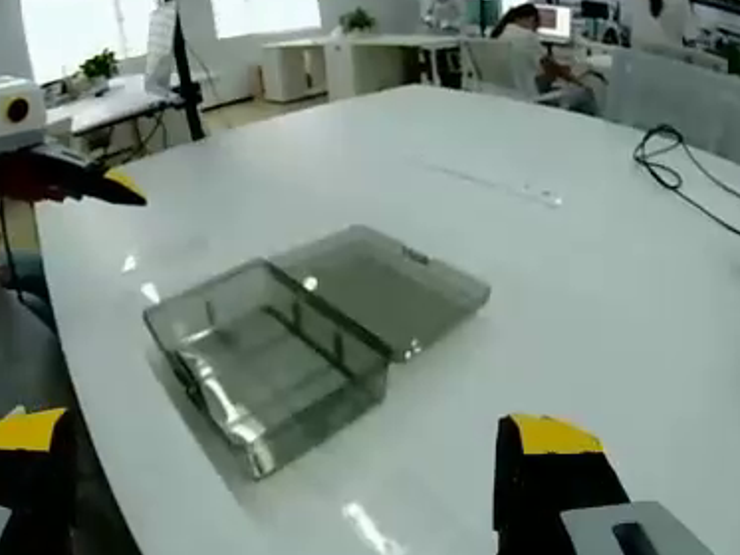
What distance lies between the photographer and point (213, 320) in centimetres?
34.4

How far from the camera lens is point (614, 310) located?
35.2 centimetres

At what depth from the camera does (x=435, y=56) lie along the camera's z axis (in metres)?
3.71

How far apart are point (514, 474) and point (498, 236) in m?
0.41

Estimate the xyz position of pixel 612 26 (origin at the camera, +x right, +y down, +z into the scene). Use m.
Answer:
(4.261, -3.845, 5.179)

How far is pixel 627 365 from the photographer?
0.969 ft

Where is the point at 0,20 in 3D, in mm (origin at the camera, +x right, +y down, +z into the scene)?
(-3811, -2711, 2502)

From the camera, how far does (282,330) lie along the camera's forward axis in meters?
0.35

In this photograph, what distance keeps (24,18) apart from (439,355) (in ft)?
16.88

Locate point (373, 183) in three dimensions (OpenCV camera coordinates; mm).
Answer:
(8, -138, 610)

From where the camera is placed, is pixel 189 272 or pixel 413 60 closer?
pixel 189 272

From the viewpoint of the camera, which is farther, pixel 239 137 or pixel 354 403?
pixel 239 137

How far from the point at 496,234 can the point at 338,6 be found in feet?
19.58

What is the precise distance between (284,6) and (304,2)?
0.32 m

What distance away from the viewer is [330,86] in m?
3.92

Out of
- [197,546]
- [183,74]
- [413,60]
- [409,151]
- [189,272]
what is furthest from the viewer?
[413,60]

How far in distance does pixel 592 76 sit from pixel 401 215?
2410 millimetres

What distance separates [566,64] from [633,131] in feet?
5.79

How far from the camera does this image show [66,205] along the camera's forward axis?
0.61 meters

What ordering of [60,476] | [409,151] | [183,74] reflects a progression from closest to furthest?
[60,476]
[409,151]
[183,74]

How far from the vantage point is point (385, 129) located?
0.86 metres

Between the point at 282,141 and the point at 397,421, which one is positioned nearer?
the point at 397,421

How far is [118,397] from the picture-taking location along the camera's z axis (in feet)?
0.91
